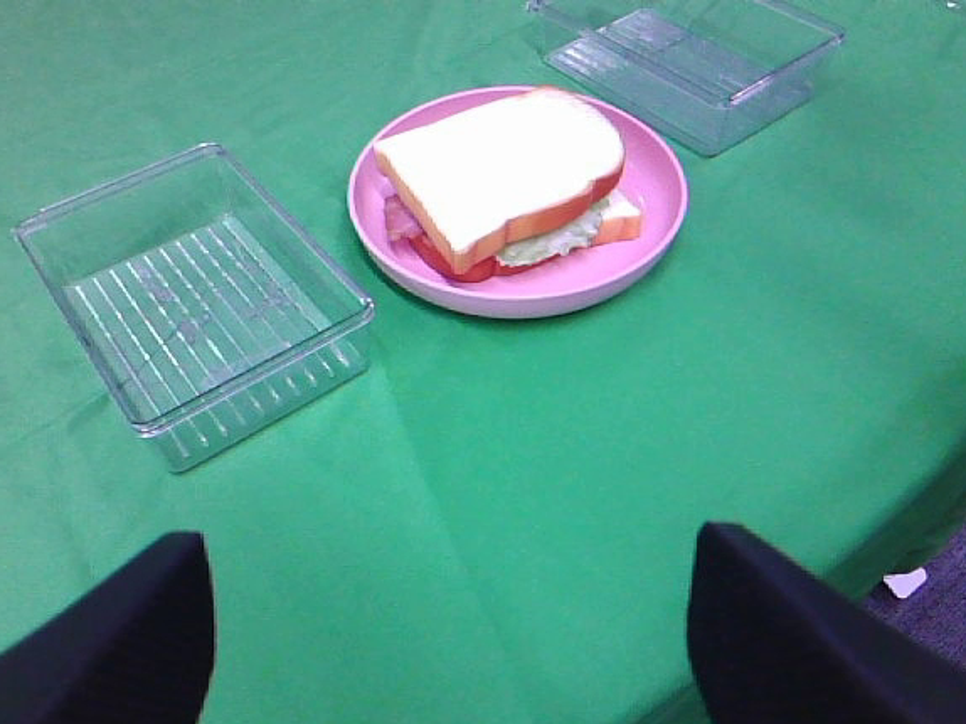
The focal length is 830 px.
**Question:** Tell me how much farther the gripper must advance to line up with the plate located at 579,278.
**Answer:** 15.1 inches

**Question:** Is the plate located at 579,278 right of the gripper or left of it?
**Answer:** right

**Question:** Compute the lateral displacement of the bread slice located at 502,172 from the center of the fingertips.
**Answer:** right: 1.5 inches

